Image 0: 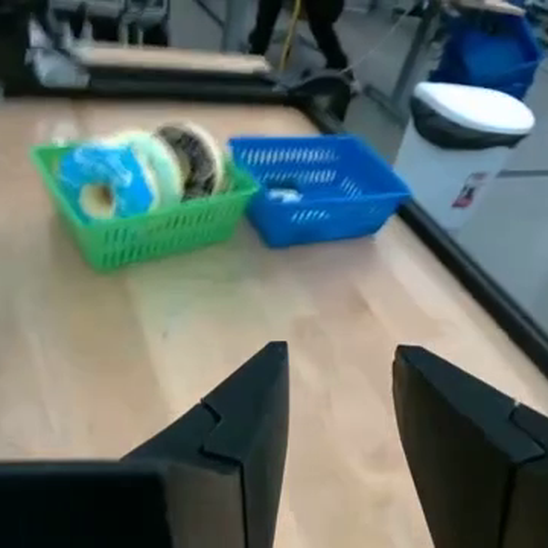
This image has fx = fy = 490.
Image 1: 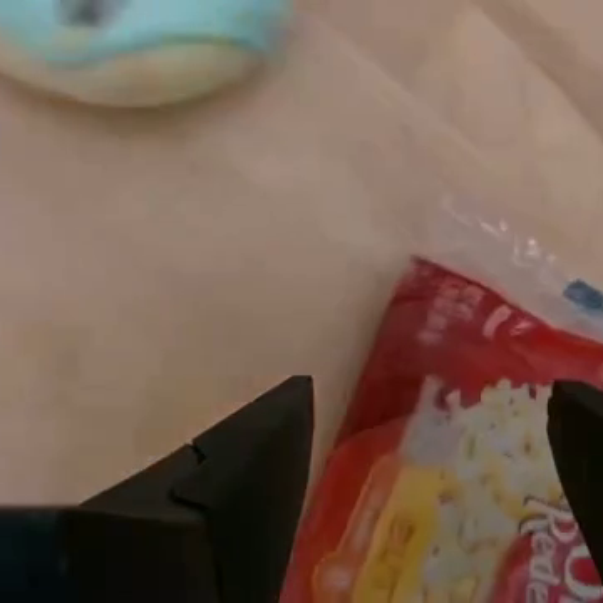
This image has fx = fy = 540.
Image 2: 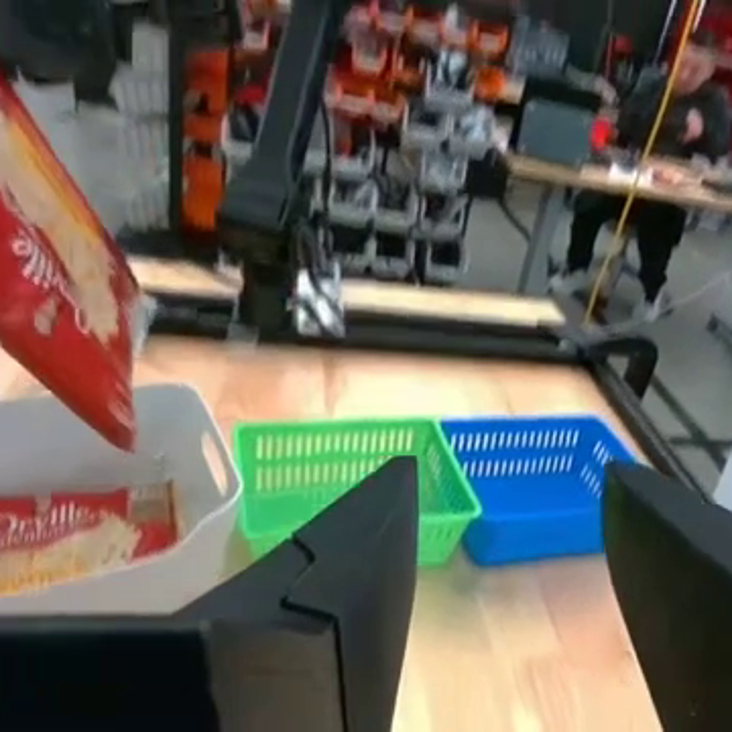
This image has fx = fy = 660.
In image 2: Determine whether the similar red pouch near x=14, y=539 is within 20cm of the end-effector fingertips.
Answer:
no
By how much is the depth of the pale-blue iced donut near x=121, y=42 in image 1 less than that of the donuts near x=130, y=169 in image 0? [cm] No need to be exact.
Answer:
23cm
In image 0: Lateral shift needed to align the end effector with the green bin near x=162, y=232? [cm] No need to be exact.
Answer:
left 11cm
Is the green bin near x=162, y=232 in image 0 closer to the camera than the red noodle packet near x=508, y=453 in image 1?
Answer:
no
